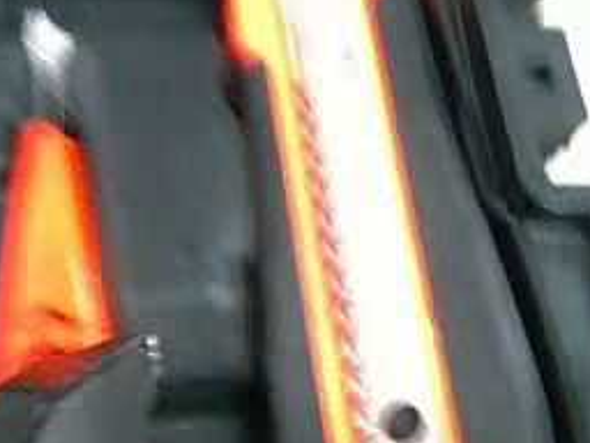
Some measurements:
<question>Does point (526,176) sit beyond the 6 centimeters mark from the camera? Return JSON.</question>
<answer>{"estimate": true}</answer>
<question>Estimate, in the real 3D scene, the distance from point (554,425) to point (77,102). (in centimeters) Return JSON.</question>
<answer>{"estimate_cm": 7.6}</answer>
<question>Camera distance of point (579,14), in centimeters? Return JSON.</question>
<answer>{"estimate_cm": 16.9}</answer>
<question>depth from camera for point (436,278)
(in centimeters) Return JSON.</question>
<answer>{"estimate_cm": 12.3}</answer>
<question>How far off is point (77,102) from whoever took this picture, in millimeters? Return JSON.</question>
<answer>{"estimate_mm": 126}</answer>
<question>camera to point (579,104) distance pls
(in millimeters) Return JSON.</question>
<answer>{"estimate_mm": 131}</answer>
